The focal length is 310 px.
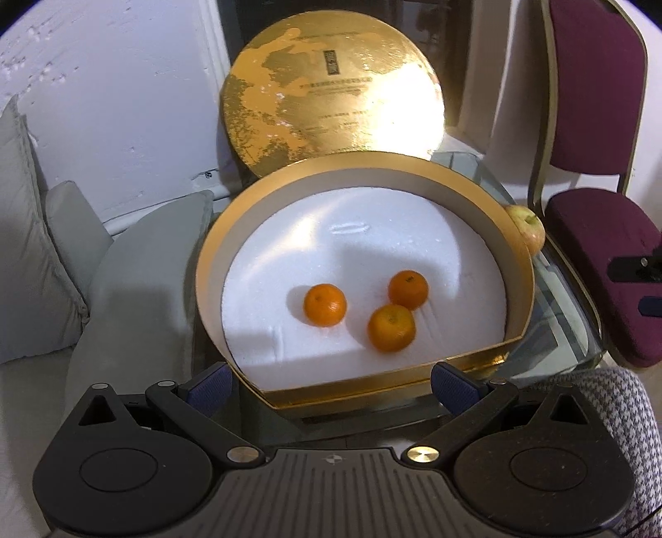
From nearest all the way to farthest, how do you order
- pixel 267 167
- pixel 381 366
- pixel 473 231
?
pixel 381 366, pixel 473 231, pixel 267 167

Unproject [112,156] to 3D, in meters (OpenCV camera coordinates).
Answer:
(-0.417, -0.250, 0.420)

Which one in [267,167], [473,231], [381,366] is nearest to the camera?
[381,366]

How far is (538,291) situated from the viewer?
37.4cm

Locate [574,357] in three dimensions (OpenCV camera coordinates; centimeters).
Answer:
(31.5, 8.9, 30.8)

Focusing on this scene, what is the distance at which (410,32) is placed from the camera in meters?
0.44

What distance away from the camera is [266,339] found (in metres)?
0.32

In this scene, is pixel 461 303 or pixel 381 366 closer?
pixel 381 366

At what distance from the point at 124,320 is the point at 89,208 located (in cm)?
34.1

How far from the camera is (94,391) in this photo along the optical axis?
0.241 ft

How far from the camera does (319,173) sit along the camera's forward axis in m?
0.42

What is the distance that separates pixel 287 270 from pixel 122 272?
27.8 centimetres

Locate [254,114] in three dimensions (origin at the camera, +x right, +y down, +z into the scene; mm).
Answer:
(-126, -272, 407)

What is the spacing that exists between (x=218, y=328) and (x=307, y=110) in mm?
344

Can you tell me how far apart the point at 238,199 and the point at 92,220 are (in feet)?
1.35

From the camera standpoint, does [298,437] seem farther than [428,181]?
No

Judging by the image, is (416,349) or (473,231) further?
(473,231)

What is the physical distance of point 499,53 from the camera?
1.268 ft

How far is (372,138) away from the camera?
44.1 centimetres

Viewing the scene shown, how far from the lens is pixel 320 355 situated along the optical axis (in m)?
0.31

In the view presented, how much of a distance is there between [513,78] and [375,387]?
1.938 ft

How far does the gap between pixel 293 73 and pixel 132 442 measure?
1.656 feet

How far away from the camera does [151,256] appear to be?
405 millimetres
